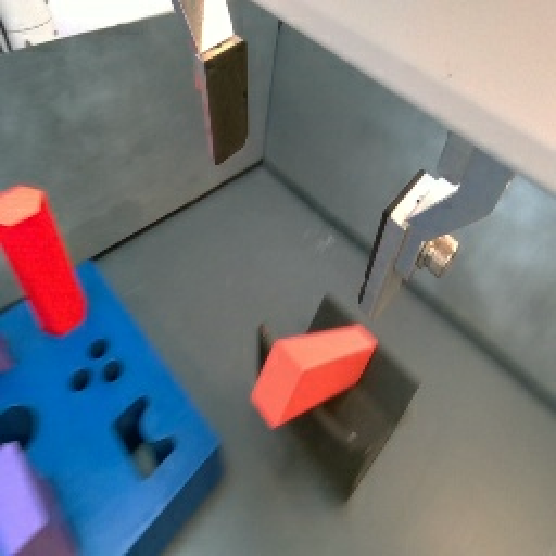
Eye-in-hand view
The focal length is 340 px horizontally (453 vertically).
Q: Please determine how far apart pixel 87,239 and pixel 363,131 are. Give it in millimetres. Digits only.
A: 403
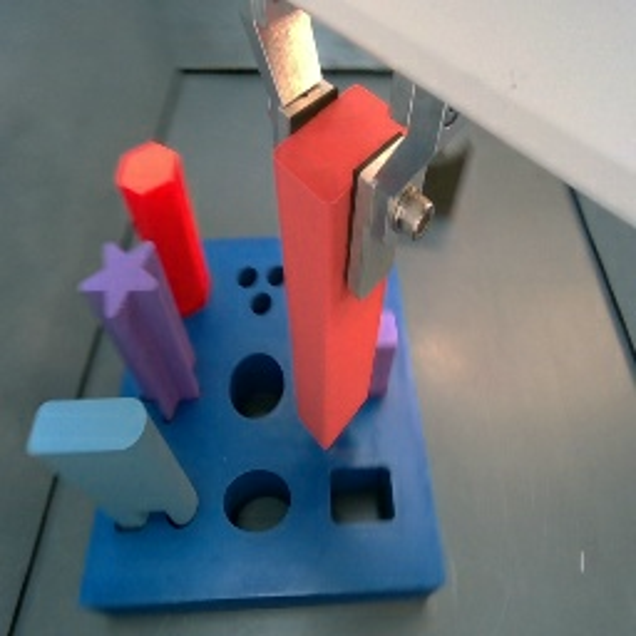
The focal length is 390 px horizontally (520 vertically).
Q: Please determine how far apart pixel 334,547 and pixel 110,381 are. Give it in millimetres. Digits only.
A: 238
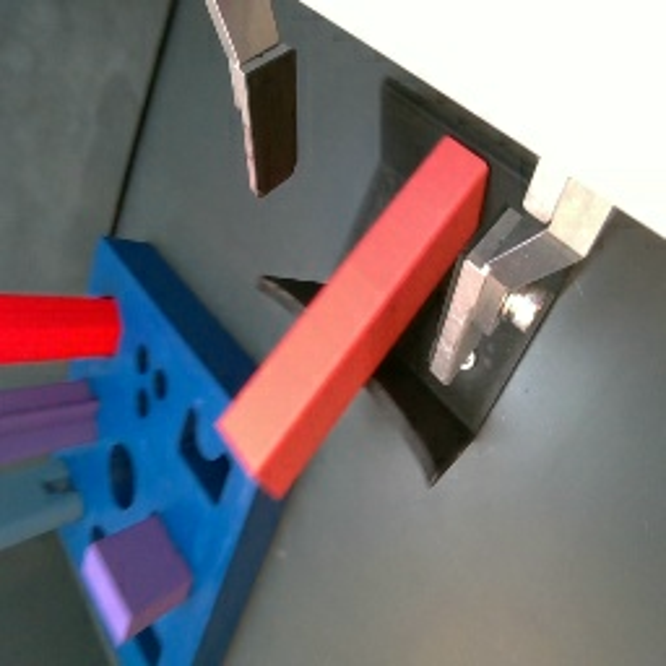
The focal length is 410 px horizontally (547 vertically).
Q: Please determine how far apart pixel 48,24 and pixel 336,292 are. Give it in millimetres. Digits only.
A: 355
